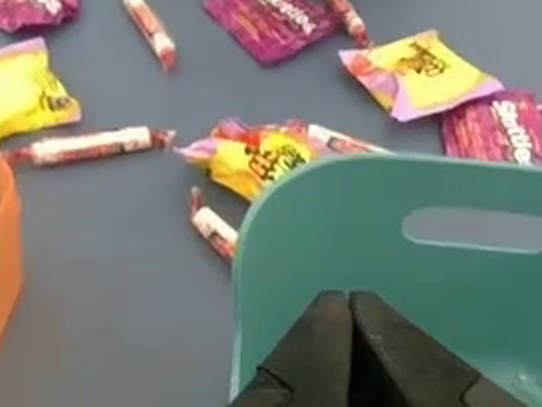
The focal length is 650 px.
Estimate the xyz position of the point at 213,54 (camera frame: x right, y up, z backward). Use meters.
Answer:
(-0.037, 0.098, -0.423)

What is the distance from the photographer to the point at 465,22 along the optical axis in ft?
1.543

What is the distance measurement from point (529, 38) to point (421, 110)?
14.5 centimetres

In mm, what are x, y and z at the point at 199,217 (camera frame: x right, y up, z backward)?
(-36, -7, -330)

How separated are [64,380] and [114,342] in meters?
0.026

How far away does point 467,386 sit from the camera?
0.231 feet

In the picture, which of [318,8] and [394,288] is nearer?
[394,288]

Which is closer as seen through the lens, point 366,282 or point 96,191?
point 366,282

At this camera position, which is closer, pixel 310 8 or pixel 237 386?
pixel 237 386

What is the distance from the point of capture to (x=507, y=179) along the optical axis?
220 millimetres

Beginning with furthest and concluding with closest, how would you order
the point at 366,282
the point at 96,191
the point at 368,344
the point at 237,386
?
the point at 96,191 → the point at 366,282 → the point at 237,386 → the point at 368,344

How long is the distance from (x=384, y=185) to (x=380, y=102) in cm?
19.1

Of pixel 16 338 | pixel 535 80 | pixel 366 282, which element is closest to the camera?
pixel 366 282

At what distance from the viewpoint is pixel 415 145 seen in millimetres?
390

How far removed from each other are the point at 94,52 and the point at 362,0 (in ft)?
0.651

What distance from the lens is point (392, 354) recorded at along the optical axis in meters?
0.079

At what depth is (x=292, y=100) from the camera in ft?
1.324

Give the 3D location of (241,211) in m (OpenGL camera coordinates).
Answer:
(-0.015, -0.004, -0.346)

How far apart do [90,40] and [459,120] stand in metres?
0.242

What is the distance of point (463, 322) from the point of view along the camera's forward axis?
27.8 centimetres

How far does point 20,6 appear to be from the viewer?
427mm

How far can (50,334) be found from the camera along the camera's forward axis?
295 millimetres

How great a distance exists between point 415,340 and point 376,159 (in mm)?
136
